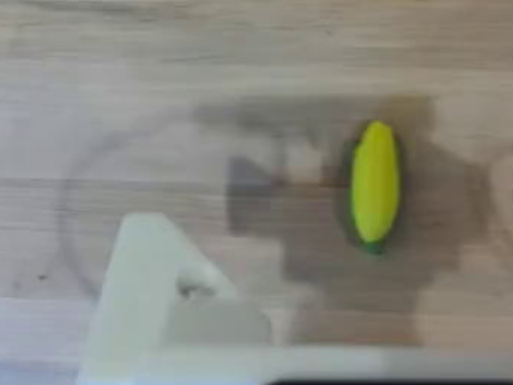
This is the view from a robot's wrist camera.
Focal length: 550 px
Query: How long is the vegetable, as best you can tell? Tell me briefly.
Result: Roughly 9.2cm at its longest.
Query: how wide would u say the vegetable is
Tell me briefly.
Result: About 3.2cm, judging by the image.
